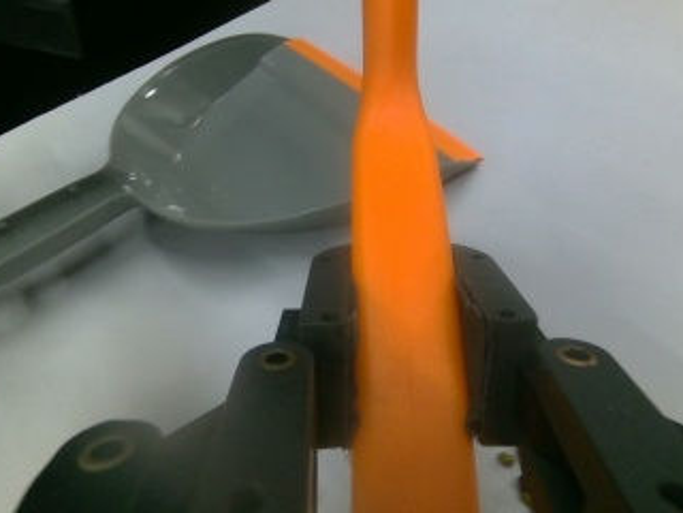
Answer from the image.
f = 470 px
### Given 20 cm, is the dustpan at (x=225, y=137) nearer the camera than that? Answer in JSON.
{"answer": false}

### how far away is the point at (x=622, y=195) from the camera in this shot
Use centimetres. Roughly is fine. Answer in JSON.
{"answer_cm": 20}

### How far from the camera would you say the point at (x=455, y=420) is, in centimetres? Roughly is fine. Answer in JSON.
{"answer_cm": 8}

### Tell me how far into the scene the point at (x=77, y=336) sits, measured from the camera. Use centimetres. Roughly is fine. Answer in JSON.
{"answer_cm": 21}

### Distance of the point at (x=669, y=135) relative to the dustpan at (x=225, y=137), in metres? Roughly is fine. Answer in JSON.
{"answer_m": 0.23}

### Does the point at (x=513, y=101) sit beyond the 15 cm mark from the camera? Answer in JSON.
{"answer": true}

